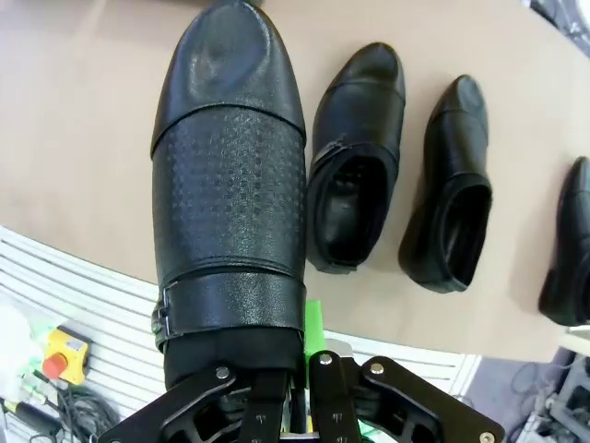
<question>Need to know how much deeper the spot at (133, 311) is than the spot at (126, 40). Answer in centimetres. A rough figure will do.</question>
<answer>17</answer>
<question>How far from the spot at (157, 24) is the spot at (133, 311)? Answer in centimetres. A rough figure will do.</question>
<answer>44</answer>
<question>From where this photo was taken, how far away is the spot at (87, 350)? Answer in centimetres. A rough figure will do.</question>
<answer>49</answer>
<question>Q: distance between the spot at (87, 350) and the spot at (293, 229)? Answer in centimetres. A rough figure will do.</question>
<answer>56</answer>
